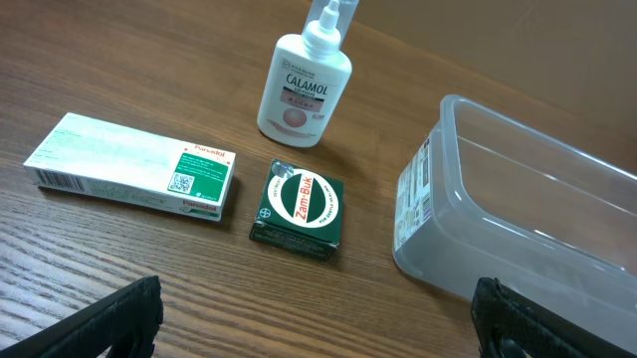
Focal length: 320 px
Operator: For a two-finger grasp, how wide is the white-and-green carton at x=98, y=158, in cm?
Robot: 5.1 centimeters
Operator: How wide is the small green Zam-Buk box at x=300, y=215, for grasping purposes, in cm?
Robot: 6.0 centimeters or so.
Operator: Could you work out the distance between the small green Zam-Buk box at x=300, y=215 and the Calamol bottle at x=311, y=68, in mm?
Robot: It comes to 110 millimeters.
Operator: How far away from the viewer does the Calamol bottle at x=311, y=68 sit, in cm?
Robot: Somewhere near 24.3 centimeters.
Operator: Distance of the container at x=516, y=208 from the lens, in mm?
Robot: Roughly 333 millimeters.
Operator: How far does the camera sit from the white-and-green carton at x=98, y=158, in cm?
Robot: It's roughly 20.8 centimeters from the lens.
